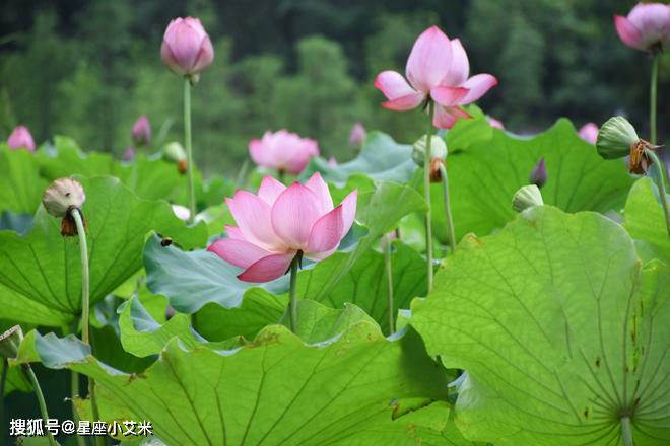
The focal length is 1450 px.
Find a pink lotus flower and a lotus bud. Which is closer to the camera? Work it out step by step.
Pink lotus flower: at (283, 227), depth ≈ 178.0 cm
Lotus bud: at (187, 48), depth ≈ 247.1 cm
Comparison: 178.0 < 247.1
Answer: pink lotus flower
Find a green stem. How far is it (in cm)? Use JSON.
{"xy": [427, 199], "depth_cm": 206.1}
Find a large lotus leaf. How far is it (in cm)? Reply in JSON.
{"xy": [221, 275], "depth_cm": 209.6}
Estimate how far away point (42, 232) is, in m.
2.23
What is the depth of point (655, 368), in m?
1.73
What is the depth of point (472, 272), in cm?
171.8
